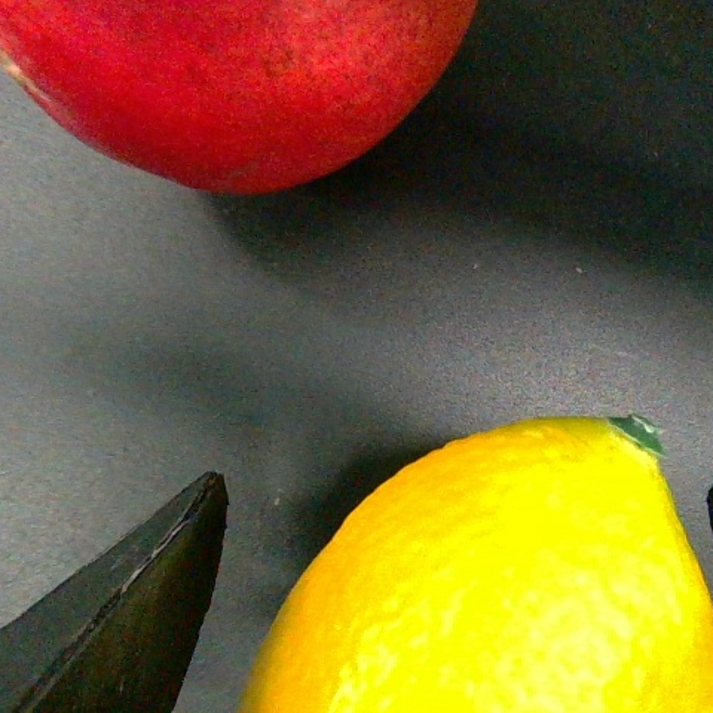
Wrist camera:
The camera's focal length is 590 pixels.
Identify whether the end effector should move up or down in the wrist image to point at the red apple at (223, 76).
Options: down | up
up
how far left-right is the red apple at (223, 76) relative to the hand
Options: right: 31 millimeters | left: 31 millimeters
left: 31 millimeters
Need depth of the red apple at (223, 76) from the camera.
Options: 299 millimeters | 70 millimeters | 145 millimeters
70 millimeters
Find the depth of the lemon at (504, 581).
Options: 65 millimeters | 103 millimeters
65 millimeters
